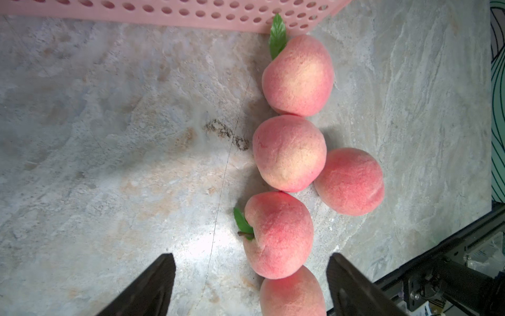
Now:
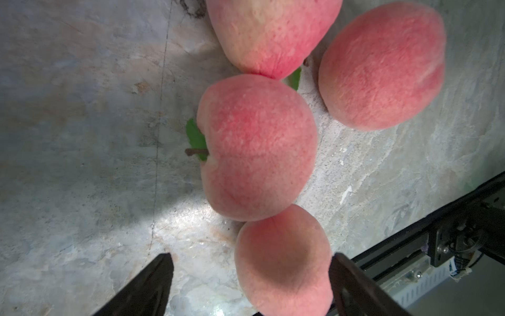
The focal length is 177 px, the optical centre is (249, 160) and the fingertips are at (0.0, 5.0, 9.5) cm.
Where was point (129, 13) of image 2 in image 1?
[209, 152]
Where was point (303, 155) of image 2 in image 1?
[306, 244]
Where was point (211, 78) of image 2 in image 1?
[249, 182]
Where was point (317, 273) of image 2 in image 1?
[315, 312]
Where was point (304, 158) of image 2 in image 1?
[307, 246]
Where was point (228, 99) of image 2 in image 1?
[270, 218]
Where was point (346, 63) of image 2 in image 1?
[329, 181]
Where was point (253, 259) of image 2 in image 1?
[275, 302]
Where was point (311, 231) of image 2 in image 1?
[311, 284]
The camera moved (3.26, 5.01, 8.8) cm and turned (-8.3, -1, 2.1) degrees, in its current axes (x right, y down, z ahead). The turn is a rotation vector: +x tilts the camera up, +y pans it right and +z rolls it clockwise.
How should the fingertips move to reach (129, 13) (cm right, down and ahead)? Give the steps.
In image 1: (209, 152)
Lens distortion: small
Without the rotation = (209, 152) rotated by (8.3, 1, -2.1) degrees = (211, 127)
Shift in y = 127 - 13 = 114 px
Pixels from centre = 127 - 160 = -33 px
Depth = (focal length × move down - pixels from centre × move ahead) / shift = (177 × 5.01 - (-33) × 8.8) / 114 = (886.77 - (-290.4)) / 114 = 1177.17 / 114 = 10.3 cm
Right of the camera ≈ -7.0 cm
Down from the camera ≈ -8.0 cm
Offset = (right, down, depth) - fingertips = (-7.0, -8.0, 10.3) - (0.0, 5.0, 9.5) = (-7.0, -13.0, 0.8) cm
Would closing now pinch that exact spot? no
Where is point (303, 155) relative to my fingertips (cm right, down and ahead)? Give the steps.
In image 1: (306, 244)
Lens distortion: small, but non-square pixels can throw off triangulation
Depth by eye ≈ 8.8 cm
Right of the camera = (x - centre x) × depth / focal length = (303 - 249) × 8.8 / 177 = 2.7 cm
Down from the camera = (y - centre y) × depth / focal length = (155 - 160) × 8.8 / 177 = -0.2 cm
Offset = (right, down, depth) - fingertips = (2.7, -0.2, 8.8) - (0.0, 5.0, 9.5) = (2.7, -5.2, -0.7) cm
Would closing now pinch that exact spot? no
